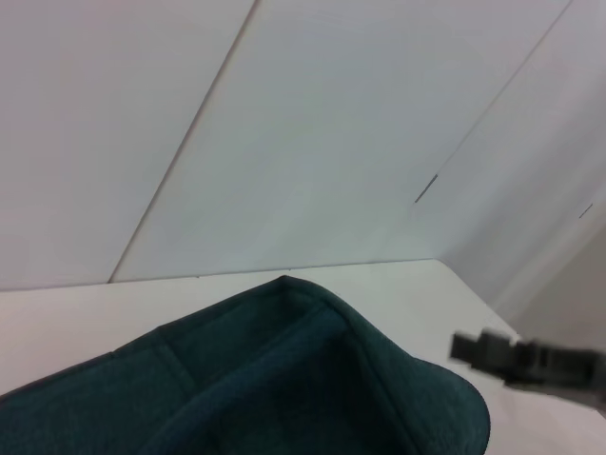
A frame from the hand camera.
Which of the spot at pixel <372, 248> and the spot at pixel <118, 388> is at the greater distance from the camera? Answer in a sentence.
Seen from the camera, of the spot at pixel <372, 248> and the spot at pixel <118, 388> the further one is the spot at pixel <372, 248>.
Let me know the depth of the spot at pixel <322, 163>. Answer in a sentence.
The depth of the spot at pixel <322, 163> is 52.0 centimetres.
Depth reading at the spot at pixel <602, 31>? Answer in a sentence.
From the lens, the spot at pixel <602, 31> is about 69.2 centimetres away.
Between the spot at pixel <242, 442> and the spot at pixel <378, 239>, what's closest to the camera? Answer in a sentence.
Comparing the spot at pixel <242, 442> and the spot at pixel <378, 239>, the smaller distance from the camera belongs to the spot at pixel <242, 442>.
